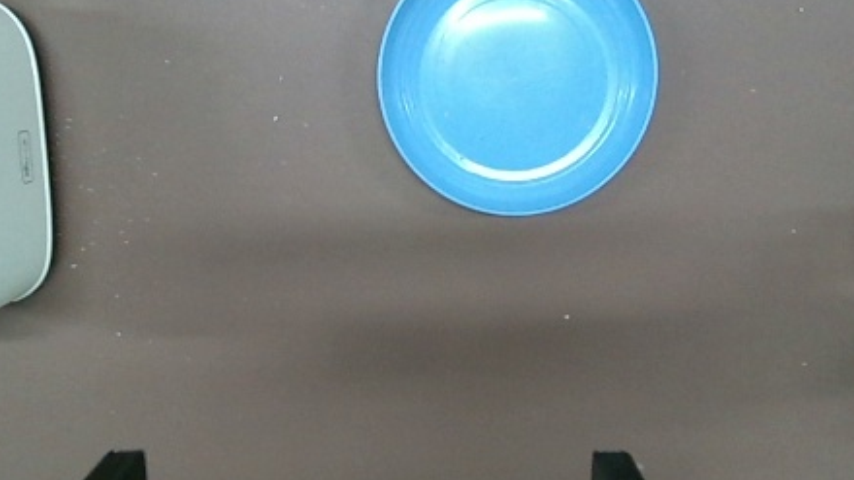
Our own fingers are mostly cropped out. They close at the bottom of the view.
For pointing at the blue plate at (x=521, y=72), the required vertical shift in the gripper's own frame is up.
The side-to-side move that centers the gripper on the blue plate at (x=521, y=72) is 8.3 cm right.
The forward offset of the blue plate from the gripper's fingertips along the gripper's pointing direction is 39.3 cm.
